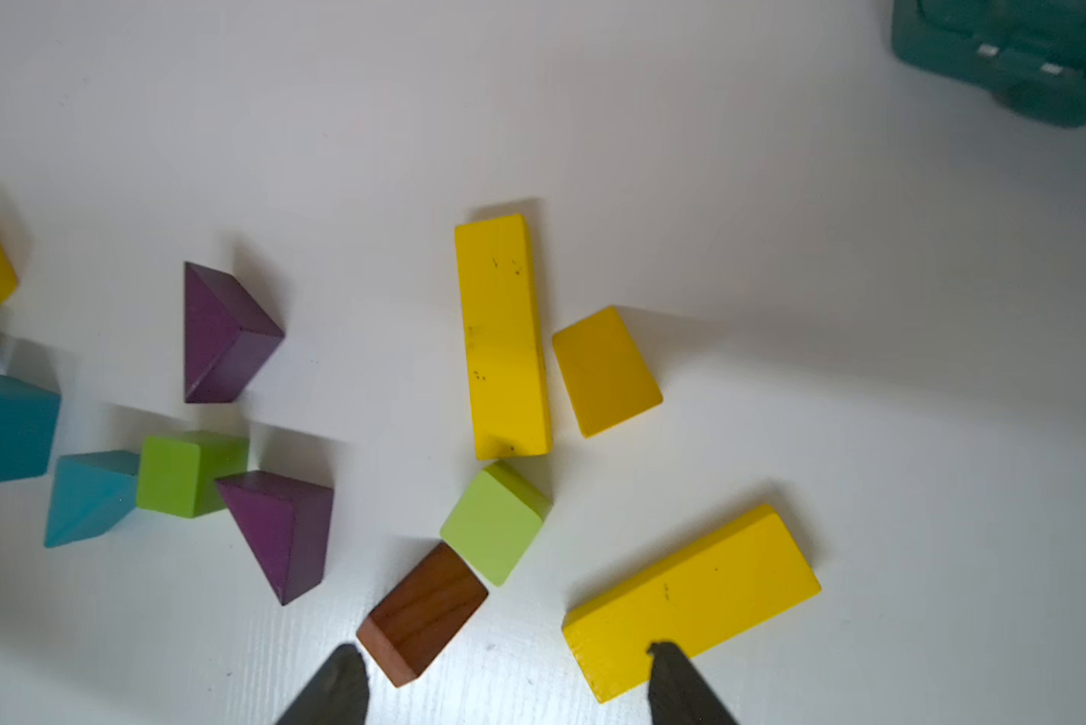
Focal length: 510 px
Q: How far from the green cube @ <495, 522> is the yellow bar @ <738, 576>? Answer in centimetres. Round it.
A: Close to 9 centimetres.
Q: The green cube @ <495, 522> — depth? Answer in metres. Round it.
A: Roughly 0.19 metres.
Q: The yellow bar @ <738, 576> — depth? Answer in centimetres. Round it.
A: About 19 centimetres from the camera.
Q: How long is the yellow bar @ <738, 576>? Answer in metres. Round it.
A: Around 0.09 metres long.
